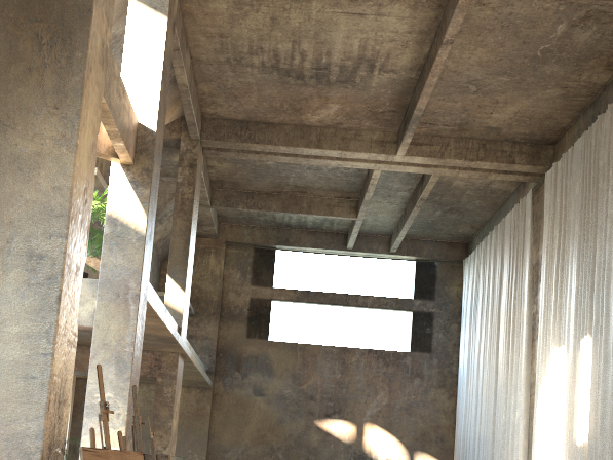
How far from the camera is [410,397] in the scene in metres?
29.2

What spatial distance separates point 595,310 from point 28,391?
1320cm

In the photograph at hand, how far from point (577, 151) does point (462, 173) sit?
3.47m

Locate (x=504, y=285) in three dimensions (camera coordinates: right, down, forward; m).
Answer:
(5.21, 1.49, 24.01)

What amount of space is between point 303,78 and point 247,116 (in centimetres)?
255

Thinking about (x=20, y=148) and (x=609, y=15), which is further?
(x=609, y=15)

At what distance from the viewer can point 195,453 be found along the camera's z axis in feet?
92.3

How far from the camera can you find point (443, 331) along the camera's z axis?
29821 millimetres

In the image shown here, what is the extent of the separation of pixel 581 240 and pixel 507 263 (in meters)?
5.90

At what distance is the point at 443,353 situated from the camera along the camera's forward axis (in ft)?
97.2

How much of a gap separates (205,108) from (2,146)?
48.6 feet

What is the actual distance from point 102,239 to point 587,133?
10.0 metres

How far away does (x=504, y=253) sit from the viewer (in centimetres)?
2441

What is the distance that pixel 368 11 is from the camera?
16.2m

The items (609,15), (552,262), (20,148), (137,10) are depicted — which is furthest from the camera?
(552,262)

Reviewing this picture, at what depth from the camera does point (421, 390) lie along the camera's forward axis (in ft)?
96.1

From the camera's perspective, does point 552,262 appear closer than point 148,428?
Yes

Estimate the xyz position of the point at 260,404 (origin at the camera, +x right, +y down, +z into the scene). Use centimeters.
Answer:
(-150, 566, 2896)

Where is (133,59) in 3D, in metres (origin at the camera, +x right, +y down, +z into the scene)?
(-2.56, -2.50, 13.72)

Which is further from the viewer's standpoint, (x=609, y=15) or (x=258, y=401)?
(x=258, y=401)

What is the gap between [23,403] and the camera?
5.68 m

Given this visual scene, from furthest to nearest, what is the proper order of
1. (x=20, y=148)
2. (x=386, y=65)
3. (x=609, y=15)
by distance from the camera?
1. (x=386, y=65)
2. (x=609, y=15)
3. (x=20, y=148)

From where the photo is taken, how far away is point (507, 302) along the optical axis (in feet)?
76.9
